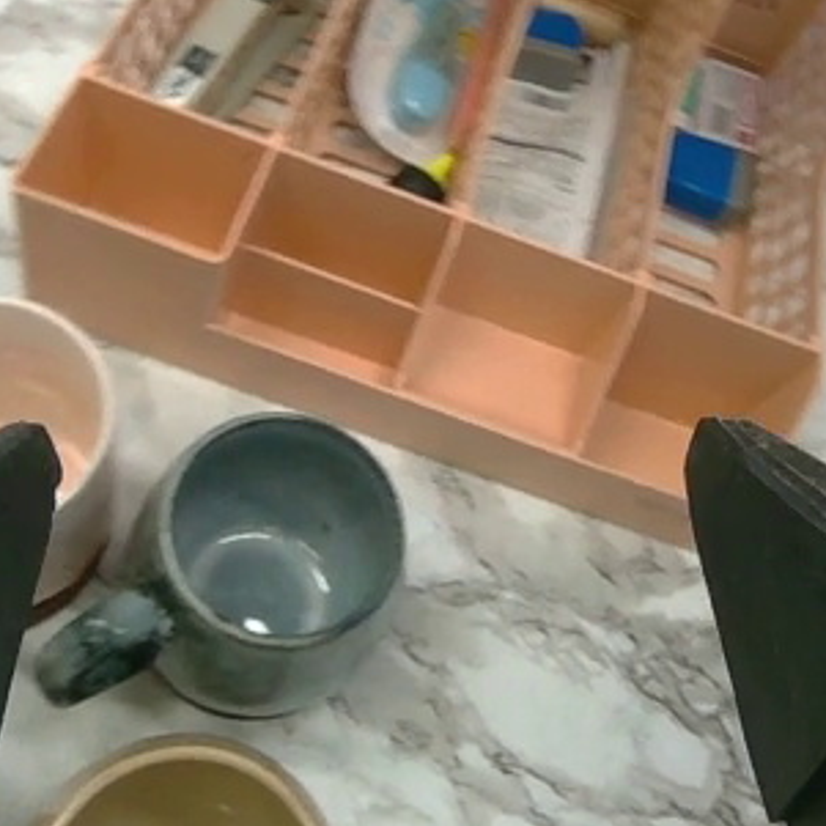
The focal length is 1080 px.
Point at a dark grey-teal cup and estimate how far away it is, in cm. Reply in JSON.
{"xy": [264, 547], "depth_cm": 42.4}
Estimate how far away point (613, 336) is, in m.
0.455
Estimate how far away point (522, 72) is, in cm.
59.2
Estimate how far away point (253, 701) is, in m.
0.355
